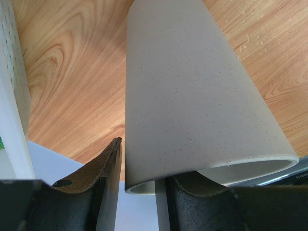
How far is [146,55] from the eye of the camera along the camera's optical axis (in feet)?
0.404

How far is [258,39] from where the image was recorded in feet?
0.652

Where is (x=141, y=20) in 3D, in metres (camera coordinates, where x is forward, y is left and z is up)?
(0.145, 0.009, 0.066)

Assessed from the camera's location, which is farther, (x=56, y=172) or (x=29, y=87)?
(x=56, y=172)

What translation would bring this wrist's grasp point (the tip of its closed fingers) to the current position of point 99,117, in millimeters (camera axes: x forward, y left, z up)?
(109, 57, 18)

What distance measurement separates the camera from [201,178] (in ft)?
0.261

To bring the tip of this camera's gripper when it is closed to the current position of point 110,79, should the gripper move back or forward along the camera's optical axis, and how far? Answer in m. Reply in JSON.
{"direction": "forward", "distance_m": 0.069}

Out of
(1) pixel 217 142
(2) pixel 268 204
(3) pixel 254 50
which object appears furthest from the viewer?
(3) pixel 254 50

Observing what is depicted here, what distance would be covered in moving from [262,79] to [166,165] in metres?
0.193

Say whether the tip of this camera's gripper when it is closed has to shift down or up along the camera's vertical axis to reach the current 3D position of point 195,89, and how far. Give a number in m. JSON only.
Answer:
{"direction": "up", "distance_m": 0.032}

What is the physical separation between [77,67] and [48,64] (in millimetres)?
28

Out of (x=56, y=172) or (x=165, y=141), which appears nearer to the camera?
(x=165, y=141)

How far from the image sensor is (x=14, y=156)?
128 millimetres

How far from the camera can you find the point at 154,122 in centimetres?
9.9

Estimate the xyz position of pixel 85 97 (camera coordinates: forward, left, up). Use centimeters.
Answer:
(23.3, 7.9, 2.0)

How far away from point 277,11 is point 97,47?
0.159 m

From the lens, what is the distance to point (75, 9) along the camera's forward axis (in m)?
0.167

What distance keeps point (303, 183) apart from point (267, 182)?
0.052m

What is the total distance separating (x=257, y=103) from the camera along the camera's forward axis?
0.101 metres

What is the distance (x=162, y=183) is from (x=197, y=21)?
0.315 ft

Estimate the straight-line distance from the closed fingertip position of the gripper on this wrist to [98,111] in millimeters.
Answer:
118

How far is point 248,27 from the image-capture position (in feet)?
0.623

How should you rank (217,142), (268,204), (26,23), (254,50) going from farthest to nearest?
(254,50)
(26,23)
(217,142)
(268,204)

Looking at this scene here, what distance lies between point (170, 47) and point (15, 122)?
0.310ft

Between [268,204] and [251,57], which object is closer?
[268,204]

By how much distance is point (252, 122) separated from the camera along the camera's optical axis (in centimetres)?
9.1

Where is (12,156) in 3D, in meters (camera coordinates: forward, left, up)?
(0.128, 0.092, -0.027)
